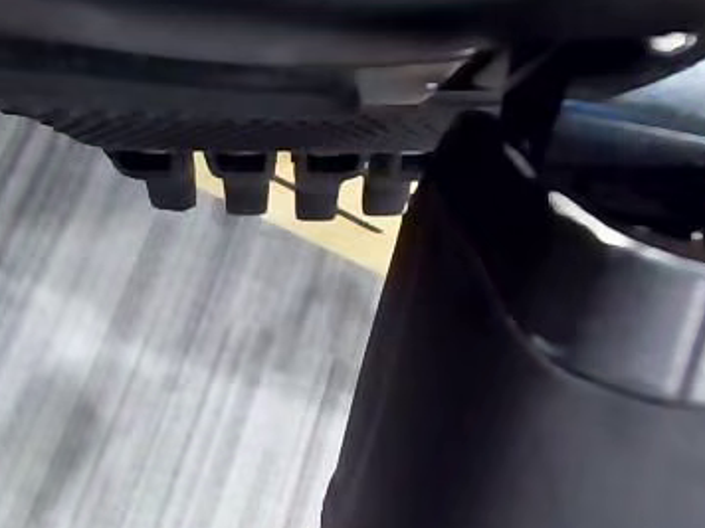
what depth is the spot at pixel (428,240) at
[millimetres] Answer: 64 mm
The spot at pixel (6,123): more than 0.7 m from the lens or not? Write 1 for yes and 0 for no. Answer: 0
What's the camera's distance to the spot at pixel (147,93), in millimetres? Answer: 59 mm
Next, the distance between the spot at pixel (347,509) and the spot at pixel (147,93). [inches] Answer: 2.1 in
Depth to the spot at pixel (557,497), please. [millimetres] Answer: 55 mm
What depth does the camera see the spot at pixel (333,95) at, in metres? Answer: 0.062 m
